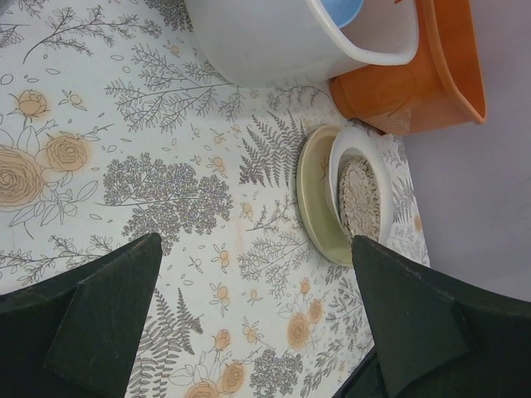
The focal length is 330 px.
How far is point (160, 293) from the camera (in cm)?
27.4
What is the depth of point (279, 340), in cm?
36.6
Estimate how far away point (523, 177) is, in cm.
64.0
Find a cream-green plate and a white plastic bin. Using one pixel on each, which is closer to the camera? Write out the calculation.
Cream-green plate: pixel (321, 225), depth ≈ 43.9 cm
White plastic bin: pixel (260, 43), depth ≈ 28.3 cm
Comparison: 28.3 < 43.9
Closer: white plastic bin
